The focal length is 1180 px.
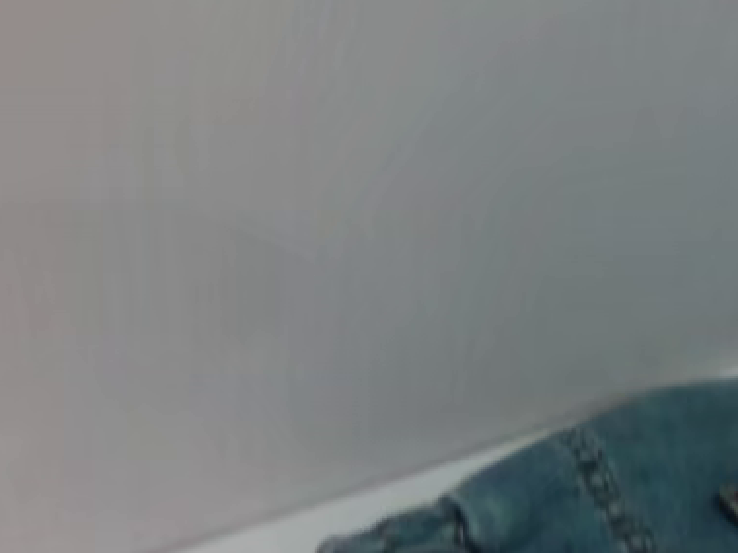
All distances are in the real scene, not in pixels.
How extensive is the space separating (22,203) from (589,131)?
5.45 inches

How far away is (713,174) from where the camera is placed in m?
0.332

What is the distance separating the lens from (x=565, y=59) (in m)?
0.280

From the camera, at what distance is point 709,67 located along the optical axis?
0.302 meters

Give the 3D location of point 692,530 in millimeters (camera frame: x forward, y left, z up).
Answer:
(354, -98, -77)

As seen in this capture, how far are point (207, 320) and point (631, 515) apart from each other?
15.0 centimetres

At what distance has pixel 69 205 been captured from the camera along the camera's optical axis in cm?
24.9

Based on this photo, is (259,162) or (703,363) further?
(703,363)

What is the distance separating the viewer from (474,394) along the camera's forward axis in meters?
0.354

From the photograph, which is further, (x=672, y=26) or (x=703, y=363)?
(x=703, y=363)

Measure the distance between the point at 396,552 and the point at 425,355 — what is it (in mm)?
59

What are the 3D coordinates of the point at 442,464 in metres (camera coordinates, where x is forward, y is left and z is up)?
(0.371, -0.023, -0.059)

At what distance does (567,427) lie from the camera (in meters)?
0.384

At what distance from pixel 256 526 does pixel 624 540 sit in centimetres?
11.0

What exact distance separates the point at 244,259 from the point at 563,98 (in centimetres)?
8.7

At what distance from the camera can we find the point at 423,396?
0.344 meters

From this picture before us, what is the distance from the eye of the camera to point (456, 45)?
0.264m

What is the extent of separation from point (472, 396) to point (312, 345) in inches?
2.64

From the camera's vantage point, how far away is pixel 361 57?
0.255 meters

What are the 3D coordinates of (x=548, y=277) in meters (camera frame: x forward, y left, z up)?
(0.332, -0.050, 0.000)
